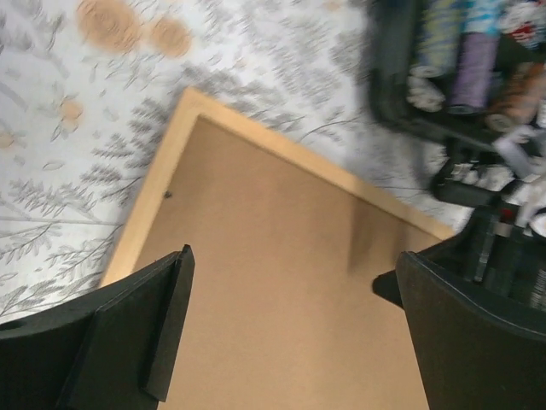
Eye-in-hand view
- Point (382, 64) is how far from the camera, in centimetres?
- ~33 cm.
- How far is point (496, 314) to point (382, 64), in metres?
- ~0.30 m.
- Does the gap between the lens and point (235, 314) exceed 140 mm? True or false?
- True.
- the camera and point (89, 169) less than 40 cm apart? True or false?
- True.
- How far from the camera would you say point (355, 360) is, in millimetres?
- ~363 mm.
